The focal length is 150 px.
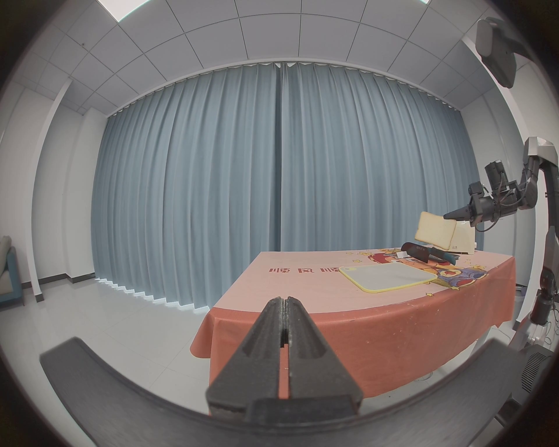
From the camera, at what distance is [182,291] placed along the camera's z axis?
1.32m

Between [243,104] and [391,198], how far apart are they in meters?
1.78

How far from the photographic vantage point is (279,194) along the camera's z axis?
1290mm

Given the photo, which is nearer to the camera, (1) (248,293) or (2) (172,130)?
(1) (248,293)

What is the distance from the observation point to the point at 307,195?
50.13 inches

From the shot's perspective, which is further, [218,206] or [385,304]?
[218,206]

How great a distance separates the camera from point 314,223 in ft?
4.23

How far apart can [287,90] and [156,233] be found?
80.71 inches

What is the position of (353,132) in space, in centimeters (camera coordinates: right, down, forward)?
(73.3, -89.7, 128.0)

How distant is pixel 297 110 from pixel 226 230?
4.457 ft

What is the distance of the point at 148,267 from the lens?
1.32 m

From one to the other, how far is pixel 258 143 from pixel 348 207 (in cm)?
100.2

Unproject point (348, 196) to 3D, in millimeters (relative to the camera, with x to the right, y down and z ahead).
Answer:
(616, -234, 1272)

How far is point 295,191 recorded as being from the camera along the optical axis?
4.216 ft

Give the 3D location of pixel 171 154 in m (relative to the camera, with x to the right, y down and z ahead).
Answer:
(-1.166, -0.740, 1.338)

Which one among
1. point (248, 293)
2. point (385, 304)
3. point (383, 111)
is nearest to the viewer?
point (385, 304)

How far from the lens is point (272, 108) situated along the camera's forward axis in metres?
1.29

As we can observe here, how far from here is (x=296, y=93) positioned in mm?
1295

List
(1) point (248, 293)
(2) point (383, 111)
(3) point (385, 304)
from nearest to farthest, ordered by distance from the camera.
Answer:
1. (3) point (385, 304)
2. (1) point (248, 293)
3. (2) point (383, 111)

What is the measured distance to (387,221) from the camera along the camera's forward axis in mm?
1249

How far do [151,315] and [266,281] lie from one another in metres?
1.59

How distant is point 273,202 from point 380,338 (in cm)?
117.0

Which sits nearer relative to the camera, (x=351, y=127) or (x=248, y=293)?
(x=248, y=293)
